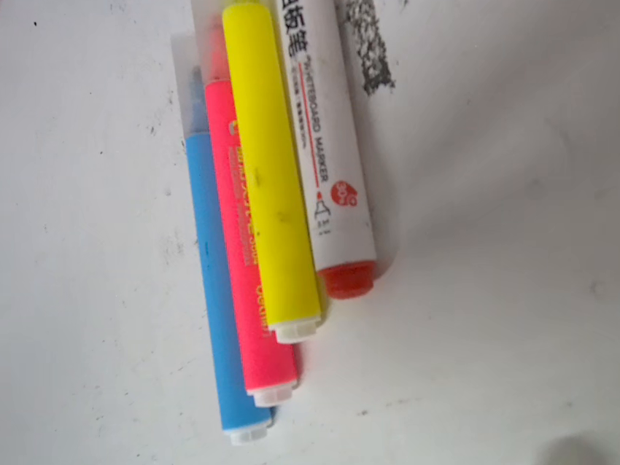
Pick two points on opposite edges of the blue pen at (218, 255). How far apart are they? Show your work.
Physical span ≈ 14.7 cm
Endpoints: (182, 34), (250, 441)
Span in pixels = √((250 − 182)² + (441 − 34)²) = 413 px
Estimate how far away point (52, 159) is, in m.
0.29
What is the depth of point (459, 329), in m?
0.12
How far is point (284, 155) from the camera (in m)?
0.15
